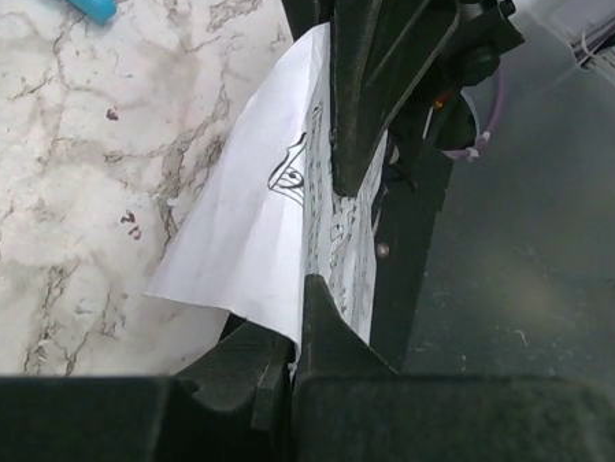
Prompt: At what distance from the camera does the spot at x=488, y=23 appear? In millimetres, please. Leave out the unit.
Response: 399

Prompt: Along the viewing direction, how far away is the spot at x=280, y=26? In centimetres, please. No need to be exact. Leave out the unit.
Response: 50

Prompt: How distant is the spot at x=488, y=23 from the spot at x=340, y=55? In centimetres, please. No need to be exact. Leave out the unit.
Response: 29

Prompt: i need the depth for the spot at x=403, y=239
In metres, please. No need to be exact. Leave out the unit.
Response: 0.48

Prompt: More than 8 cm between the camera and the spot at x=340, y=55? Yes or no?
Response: Yes.

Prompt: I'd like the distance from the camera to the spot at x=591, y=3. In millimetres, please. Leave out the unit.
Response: 677

